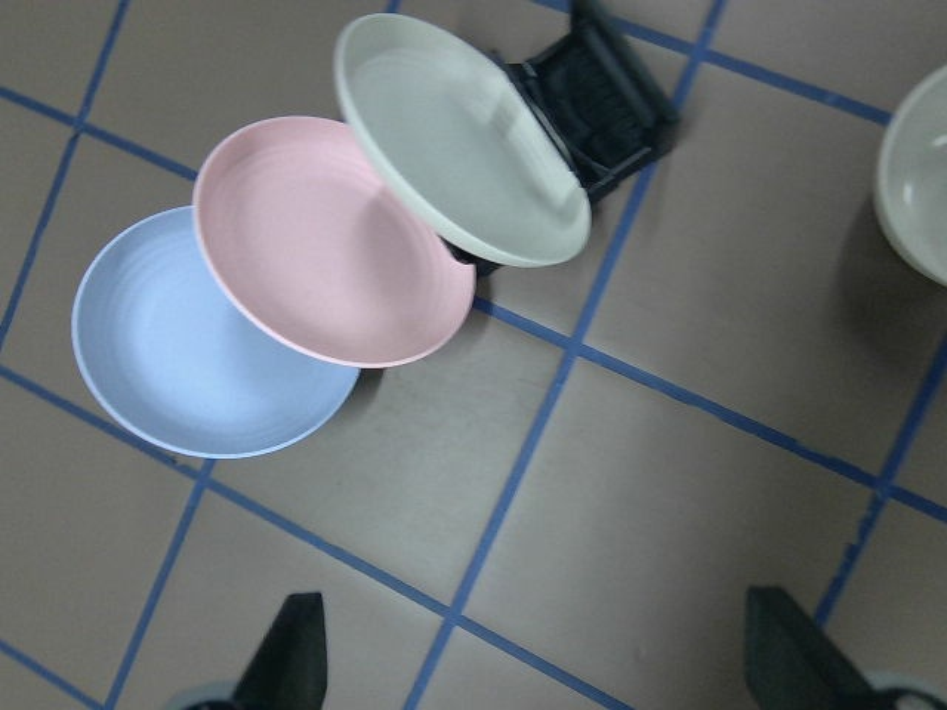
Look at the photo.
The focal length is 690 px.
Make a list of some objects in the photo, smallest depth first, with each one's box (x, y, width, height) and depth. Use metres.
white bowl: [334, 13, 256, 255]; 0.465 m
white bowl: [874, 67, 73, 218]; 0.479 m
pink plate: [194, 117, 281, 250]; 0.490 m
light blue plate: [73, 207, 287, 252]; 0.522 m

